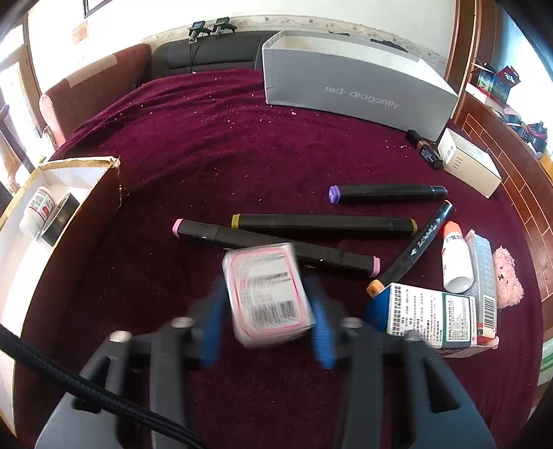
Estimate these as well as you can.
- Which one is closer up, pixel (218, 167) or pixel (260, 373)?
- Pixel (260, 373).
- What is the depth value of pixel (102, 175)?
- Roughly 133 millimetres.
- What's the distance from my viewpoint to pixel (190, 79)?
- Roughly 417 millimetres.
- How far off is pixel (112, 118) from pixel (102, 175)?
- Roughly 260 millimetres.
- Looking at this photo, what's the depth of pixel (441, 232)?
- Roughly 158 millimetres.
- Need the closer of pixel (433, 335) and pixel (112, 118) to the camera.
- Pixel (433, 335).
